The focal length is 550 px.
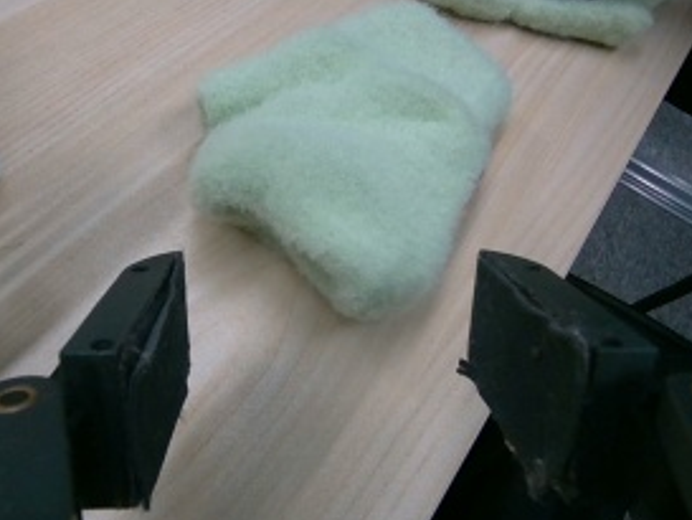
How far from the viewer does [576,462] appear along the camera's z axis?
7.2 centimetres

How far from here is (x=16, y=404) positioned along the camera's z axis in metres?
0.059

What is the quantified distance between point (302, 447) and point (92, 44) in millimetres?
142

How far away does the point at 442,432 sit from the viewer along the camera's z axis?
134 millimetres

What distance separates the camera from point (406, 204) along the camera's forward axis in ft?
0.453

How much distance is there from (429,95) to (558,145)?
0.062 meters

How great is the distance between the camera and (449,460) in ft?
0.428

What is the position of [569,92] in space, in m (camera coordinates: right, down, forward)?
(0.082, -0.062, 0.211)

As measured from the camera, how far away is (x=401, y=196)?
0.139m

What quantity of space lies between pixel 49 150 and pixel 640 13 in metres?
0.219

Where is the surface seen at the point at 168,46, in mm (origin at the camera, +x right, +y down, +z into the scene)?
(-60, -72, 178)

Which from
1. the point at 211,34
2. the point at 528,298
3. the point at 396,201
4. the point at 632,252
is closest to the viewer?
the point at 528,298

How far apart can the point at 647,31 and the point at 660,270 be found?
2.907 feet

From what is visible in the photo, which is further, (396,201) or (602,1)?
(602,1)

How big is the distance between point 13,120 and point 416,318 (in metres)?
0.127

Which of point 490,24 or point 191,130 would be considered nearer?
point 191,130

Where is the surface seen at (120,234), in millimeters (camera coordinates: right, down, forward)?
(-59, -7, 139)

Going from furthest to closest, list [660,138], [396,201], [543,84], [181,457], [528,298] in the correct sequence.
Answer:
[660,138] → [543,84] → [396,201] → [181,457] → [528,298]

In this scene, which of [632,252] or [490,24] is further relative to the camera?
[632,252]

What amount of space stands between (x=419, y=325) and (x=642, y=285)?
0.971m

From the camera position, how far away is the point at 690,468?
0.194 feet

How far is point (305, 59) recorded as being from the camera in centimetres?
16.1

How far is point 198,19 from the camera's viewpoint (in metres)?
0.188
